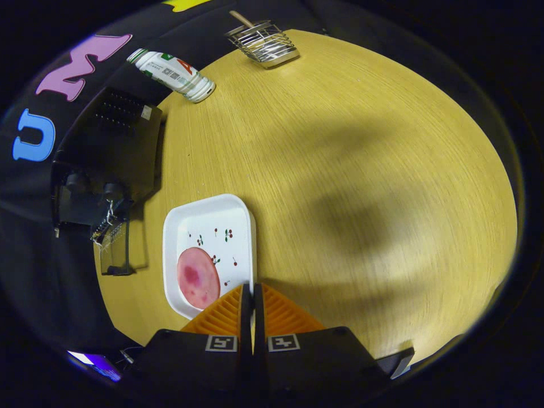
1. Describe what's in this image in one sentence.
A fisheye view from above a gripper with orange fingers shows a light wood-look table with a white tray holding a pink round item, a black appliance, a white and green bottle-like container and a metal wire item.
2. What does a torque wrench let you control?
How tightly a fastener is turned
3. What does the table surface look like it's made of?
Light wood or wood-look laminate
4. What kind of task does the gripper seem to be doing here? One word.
Manipulation
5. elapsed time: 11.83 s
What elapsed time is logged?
11.83 s
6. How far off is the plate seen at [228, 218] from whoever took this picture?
7.3 inches
